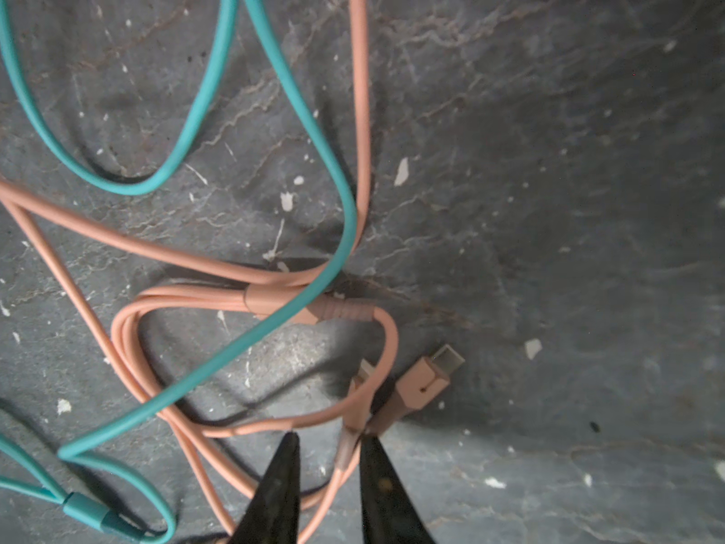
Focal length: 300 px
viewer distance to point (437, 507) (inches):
4.5
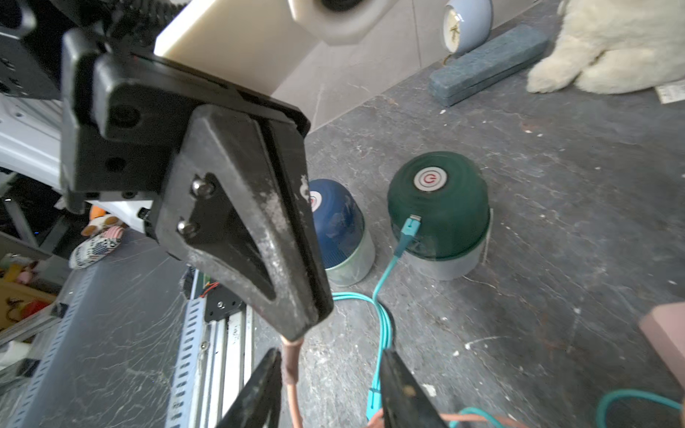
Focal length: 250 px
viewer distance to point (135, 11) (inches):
4.5
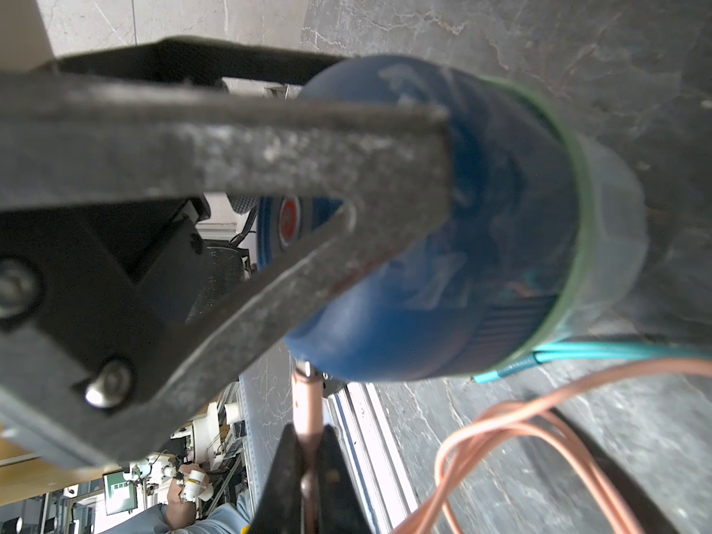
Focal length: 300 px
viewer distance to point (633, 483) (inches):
4.8
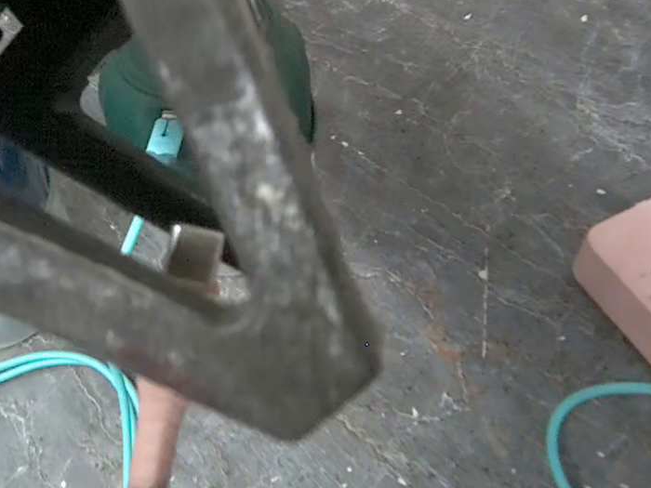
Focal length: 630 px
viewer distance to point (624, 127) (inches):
13.8
